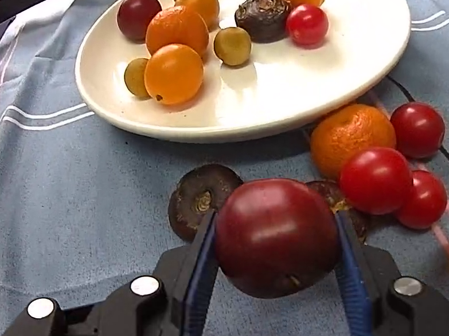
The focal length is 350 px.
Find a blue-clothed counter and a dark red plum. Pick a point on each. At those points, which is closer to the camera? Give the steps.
Blue-clothed counter: pixel (10, 193), depth ≈ 18.3 cm
Dark red plum: pixel (276, 237), depth ≈ 9.2 cm
Depths: 9.2 < 18.3
Closer to the camera: dark red plum
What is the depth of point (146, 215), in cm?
17.8
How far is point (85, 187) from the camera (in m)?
0.19
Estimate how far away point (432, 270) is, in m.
0.15
